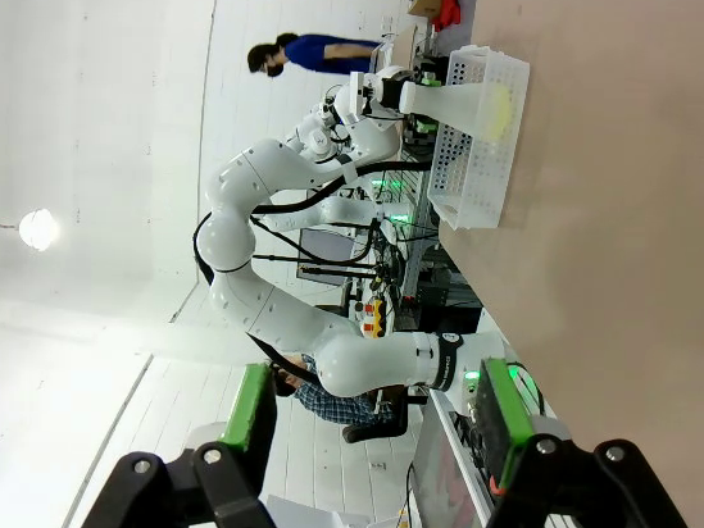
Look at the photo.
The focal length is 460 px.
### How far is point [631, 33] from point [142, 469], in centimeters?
About 53.0 centimeters, straight-line.

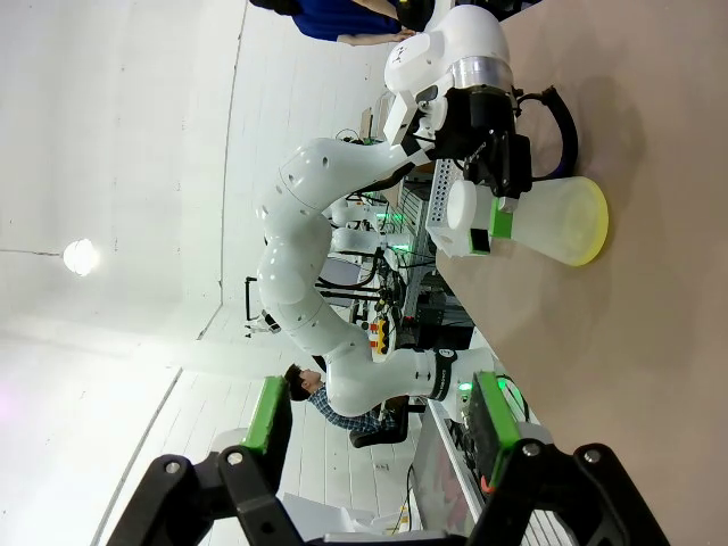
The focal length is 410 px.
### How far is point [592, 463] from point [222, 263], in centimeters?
About 459.3 centimeters, straight-line.

